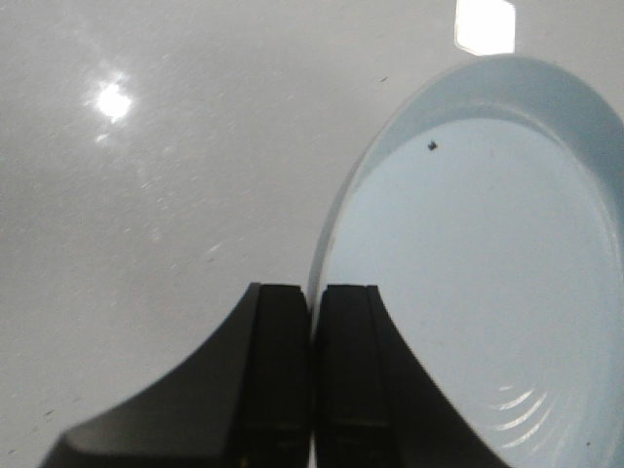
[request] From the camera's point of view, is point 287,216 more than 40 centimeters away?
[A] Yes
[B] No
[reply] [B] No
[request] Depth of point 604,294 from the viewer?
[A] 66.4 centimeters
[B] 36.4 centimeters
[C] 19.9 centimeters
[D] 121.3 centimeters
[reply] [C] 19.9 centimeters
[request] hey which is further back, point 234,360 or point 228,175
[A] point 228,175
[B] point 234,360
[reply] [A] point 228,175
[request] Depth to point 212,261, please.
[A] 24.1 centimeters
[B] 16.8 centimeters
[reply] [A] 24.1 centimeters
